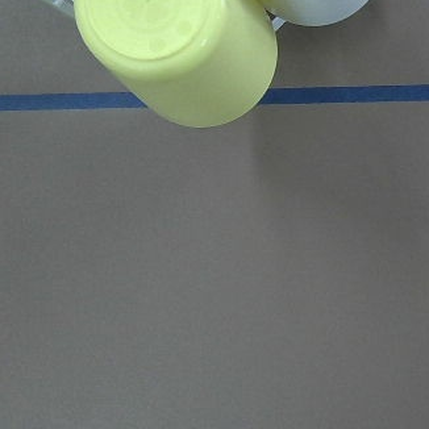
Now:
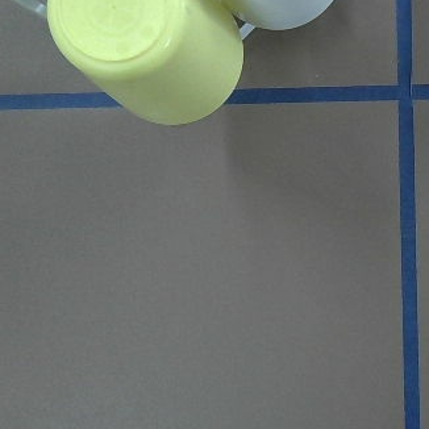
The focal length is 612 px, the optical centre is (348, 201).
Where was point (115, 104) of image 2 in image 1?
[138, 105]
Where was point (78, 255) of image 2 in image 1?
[96, 264]
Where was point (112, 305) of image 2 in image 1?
[132, 316]
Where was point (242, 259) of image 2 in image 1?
[270, 268]
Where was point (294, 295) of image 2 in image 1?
[324, 306]
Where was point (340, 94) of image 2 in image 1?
[373, 93]
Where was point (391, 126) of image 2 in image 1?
[427, 128]
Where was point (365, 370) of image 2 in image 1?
[399, 385]
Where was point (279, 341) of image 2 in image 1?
[308, 354]
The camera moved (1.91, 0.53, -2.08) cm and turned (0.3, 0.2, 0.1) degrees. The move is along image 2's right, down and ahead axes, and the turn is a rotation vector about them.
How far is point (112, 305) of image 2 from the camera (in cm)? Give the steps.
In image 1: (132, 316)
Lens distortion: small
Corrected for the turn = (132, 316) rotated by (-0.3, -0.2, -0.1) degrees = (130, 320)
Parallax in x = 130 − 112 = 18 px
Pixels from centre = 130 − 348 = -218 px
Depth = (focal length × move right − pixels from centre × move ahead) / parallax = (612 × 1.91 − (-218) × (-2.08)) / 18 = (1168.92 − 453.44) / 18 = 715.48 / 18 = 39.7 cm
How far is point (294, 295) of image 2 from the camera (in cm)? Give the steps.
In image 1: (324, 306)
Lens distortion: small
Corrected for the turn = (324, 306) rotated by (-0.3, -0.2, -0.1) degrees = (322, 309)
Parallax in x = 322 − 294 = 28 px
Pixels from centre = 322 − 348 = -26 px
Depth = (focal length × move right − pixels from centre × move ahead) / parallax = (612 × 1.91 − (-26) × (-2.08)) / 28 = (1168.92 − 54.08) / 28 = 1114.84 / 28 = 39.8 cm
